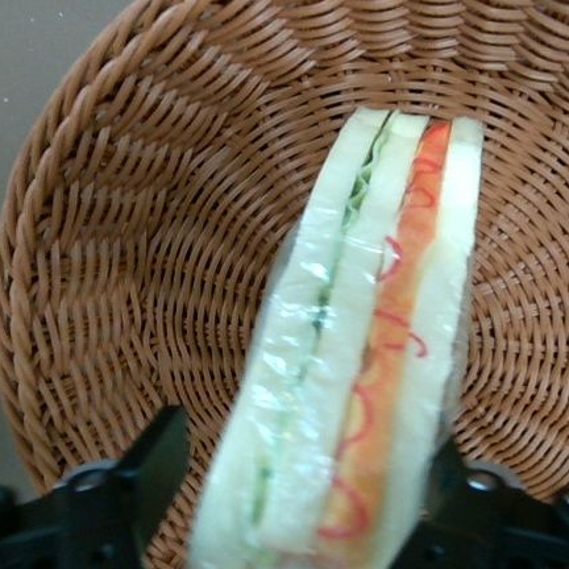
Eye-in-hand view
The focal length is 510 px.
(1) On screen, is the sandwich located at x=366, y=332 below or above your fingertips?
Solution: above
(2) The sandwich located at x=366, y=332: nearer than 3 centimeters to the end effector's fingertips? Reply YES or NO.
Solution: NO
